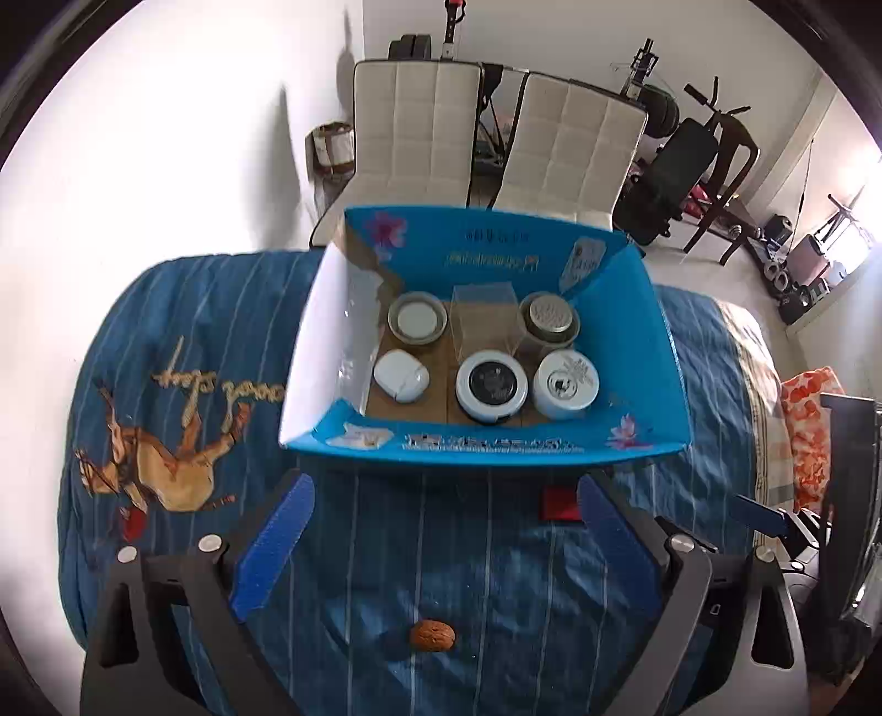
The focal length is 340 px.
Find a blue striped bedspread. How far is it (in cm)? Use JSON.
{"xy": [182, 342], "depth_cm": 35.3}
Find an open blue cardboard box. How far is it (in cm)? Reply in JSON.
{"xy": [656, 353], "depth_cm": 28.5}
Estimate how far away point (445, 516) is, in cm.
30.6
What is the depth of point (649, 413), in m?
0.282
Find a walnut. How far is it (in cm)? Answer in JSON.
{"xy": [433, 635], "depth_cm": 23.8}
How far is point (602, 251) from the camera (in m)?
0.343
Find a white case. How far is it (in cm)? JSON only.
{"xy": [401, 376], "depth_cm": 33.4}
